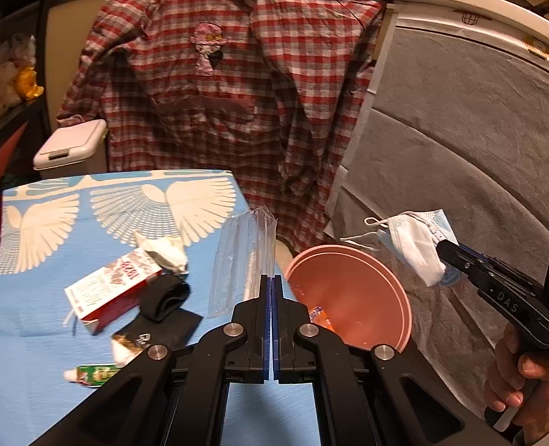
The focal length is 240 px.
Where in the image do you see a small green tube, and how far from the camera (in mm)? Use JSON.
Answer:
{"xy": [91, 371], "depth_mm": 164}

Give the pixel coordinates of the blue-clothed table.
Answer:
(35, 298)

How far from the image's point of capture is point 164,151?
0.71 m

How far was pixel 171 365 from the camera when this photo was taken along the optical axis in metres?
0.06

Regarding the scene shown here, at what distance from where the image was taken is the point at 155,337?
0.21 m

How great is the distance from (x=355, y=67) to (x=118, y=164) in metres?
0.73

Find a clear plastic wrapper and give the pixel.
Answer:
[246,256]

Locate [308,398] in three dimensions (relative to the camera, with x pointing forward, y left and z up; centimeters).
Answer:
(20.1, -3.6, -18.1)

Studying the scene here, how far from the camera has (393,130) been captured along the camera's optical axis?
0.40m

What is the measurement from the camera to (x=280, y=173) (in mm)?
633

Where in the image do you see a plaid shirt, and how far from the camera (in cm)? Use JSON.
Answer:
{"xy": [231, 103], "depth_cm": 56.1}

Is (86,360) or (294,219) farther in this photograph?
(294,219)

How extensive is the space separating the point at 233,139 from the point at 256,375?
63.3 cm

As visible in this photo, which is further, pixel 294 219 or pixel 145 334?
pixel 294 219

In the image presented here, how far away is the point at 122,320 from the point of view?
8.83 inches

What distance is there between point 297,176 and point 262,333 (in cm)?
56.1

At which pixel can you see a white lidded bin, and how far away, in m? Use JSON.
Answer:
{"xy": [71, 145], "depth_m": 0.417}

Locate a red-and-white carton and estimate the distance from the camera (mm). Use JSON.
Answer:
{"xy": [114, 292], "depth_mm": 212}

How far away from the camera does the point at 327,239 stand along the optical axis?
2.043ft

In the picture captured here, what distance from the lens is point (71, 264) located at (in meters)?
0.25

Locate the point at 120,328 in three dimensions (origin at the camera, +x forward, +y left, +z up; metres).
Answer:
(0.216, 0.175, -0.121)

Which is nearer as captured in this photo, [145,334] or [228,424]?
[228,424]

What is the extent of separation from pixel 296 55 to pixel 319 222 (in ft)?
1.40
